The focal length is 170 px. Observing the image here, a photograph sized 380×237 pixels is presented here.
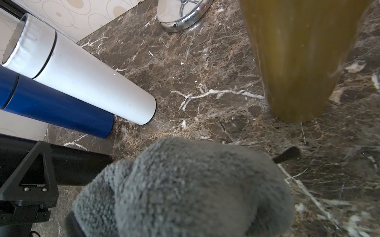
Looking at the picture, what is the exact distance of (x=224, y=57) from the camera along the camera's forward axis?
0.997 ft

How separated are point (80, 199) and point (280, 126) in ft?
0.761

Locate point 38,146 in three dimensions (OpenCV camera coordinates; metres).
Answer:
(-0.222, 0.038, 0.223)

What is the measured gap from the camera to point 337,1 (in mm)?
86

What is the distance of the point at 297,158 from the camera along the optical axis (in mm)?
217

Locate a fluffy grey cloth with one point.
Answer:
[189, 198]

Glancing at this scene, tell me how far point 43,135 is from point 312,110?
0.810 meters

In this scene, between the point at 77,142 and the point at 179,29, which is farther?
the point at 77,142

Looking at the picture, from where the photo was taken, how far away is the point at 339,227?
0.186 meters

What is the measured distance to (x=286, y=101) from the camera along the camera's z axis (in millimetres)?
184

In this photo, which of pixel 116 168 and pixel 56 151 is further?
pixel 56 151

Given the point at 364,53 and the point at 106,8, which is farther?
the point at 106,8

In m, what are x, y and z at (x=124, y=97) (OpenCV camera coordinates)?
(-0.110, -0.033, 0.273)

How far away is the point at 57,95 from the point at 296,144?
0.381m

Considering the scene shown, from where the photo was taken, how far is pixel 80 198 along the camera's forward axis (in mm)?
72

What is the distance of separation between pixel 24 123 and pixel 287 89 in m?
0.791

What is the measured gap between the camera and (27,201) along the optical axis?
191 millimetres

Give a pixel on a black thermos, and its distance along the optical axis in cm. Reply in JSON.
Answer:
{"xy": [4, 161], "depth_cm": 19.9}

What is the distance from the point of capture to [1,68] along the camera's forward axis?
0.223 m
